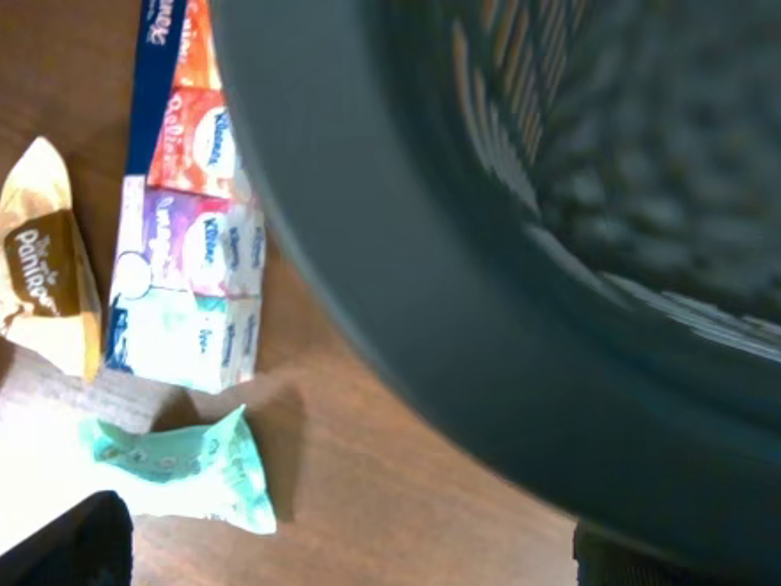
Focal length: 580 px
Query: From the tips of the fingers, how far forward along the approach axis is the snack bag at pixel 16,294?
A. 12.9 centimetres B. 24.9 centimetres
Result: B
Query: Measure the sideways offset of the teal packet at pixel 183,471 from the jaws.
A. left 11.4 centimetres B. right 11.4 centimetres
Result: A
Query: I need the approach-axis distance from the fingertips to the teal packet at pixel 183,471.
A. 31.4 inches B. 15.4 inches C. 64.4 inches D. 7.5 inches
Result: D
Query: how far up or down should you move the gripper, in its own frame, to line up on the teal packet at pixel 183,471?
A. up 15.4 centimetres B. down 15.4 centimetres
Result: B
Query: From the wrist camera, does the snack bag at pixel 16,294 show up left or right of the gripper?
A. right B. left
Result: B
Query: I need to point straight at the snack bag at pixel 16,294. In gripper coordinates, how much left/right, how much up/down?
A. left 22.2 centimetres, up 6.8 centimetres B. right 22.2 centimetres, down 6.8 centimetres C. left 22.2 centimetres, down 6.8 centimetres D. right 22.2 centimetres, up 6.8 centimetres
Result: C
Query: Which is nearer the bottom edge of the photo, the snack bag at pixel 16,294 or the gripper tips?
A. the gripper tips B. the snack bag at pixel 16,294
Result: A
